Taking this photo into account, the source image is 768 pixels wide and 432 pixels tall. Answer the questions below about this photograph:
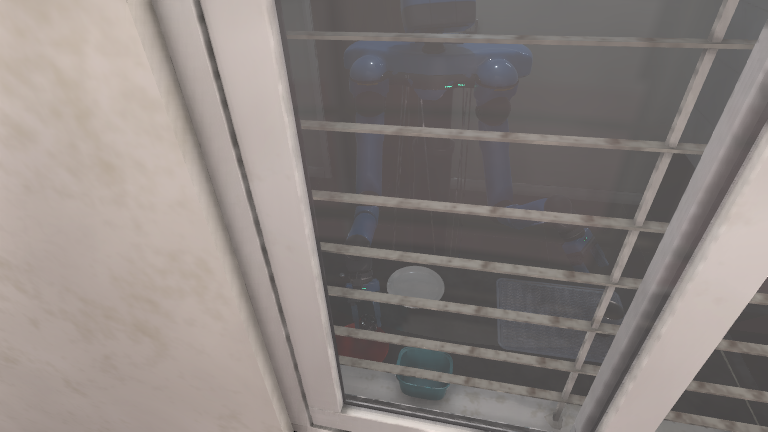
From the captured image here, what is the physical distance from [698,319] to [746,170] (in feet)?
0.651

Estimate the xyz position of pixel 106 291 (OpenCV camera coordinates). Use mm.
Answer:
(-440, 120, 665)

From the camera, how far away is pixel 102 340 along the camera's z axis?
76.7cm

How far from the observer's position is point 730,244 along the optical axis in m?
0.431

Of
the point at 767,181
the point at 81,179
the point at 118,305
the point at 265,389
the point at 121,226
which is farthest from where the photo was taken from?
the point at 265,389

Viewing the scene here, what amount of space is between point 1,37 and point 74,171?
15.6 centimetres

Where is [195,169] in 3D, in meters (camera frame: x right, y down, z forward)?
(-0.220, -0.054, 0.490)

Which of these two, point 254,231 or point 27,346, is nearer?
point 254,231

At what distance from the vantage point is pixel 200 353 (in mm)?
721

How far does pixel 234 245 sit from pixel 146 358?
0.374m

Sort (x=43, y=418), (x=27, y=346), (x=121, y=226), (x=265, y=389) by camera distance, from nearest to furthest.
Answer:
(x=121, y=226) → (x=265, y=389) → (x=27, y=346) → (x=43, y=418)

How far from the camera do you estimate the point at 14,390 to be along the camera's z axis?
3.342 feet

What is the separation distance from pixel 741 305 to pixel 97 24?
2.399 feet

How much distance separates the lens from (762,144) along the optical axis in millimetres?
375

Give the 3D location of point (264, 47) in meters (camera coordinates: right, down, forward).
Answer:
(-0.116, -0.164, 0.408)

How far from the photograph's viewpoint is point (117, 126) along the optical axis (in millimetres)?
459

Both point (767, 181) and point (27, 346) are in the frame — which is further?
point (27, 346)

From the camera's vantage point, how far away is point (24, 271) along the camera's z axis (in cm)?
68.0

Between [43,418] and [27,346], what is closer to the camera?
[27,346]

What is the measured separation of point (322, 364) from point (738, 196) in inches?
24.35

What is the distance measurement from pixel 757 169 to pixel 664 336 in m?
0.241

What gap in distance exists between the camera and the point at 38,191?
0.553m

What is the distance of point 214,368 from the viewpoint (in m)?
0.742
